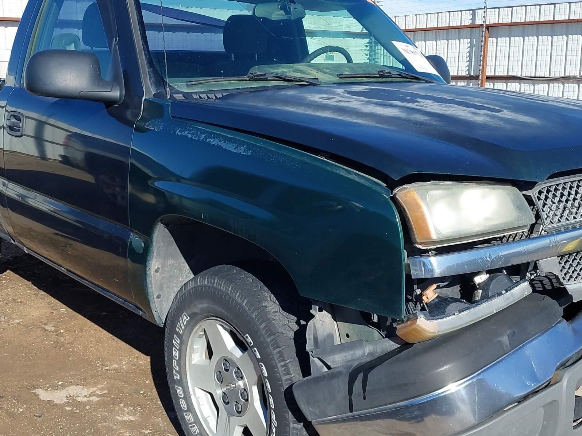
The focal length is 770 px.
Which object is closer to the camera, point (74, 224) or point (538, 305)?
point (538, 305)

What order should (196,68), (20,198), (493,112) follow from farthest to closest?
(20,198), (196,68), (493,112)

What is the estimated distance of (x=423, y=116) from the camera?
262 cm

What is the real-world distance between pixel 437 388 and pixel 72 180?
2.07m

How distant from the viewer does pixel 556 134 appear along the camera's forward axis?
247 cm

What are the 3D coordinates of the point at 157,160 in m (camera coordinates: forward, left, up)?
(2.93, 0.51, 0.22)

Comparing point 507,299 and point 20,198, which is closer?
point 507,299

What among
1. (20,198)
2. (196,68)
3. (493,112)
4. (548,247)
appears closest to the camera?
(548,247)

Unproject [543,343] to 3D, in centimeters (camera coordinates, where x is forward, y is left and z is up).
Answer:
(227, -75, -37)

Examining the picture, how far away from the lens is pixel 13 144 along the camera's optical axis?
13.1 feet

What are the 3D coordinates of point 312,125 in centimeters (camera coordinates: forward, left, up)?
(249, -7, 30)

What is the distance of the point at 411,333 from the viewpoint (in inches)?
83.4

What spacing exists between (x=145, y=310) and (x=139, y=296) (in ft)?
0.22

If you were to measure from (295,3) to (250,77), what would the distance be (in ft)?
2.33

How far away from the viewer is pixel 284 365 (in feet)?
8.19

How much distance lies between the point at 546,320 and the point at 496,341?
0.80 feet

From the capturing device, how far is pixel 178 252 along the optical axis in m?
3.17

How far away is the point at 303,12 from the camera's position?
3.81m

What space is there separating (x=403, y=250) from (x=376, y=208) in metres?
0.14

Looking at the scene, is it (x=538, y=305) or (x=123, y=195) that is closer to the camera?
(x=538, y=305)

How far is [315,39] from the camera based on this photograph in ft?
12.5

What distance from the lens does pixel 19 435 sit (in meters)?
3.42

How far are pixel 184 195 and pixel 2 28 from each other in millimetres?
13358
